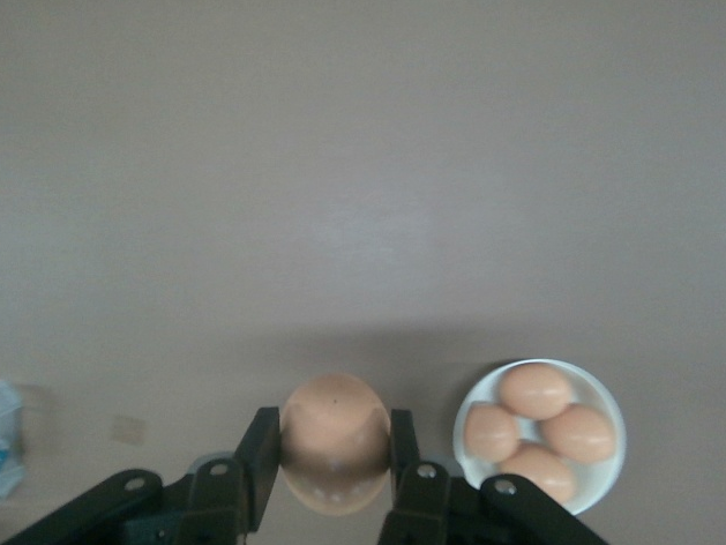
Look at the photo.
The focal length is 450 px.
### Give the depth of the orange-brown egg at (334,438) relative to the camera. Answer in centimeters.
About 15.8 cm

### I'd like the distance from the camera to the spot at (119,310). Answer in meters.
About 0.395 m

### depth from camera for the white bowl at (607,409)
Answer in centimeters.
About 32.9 cm

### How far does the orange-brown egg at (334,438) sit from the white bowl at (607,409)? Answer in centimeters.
About 26.1 cm

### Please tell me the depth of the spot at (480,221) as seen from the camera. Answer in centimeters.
About 37.3 cm

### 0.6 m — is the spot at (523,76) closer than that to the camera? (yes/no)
Yes

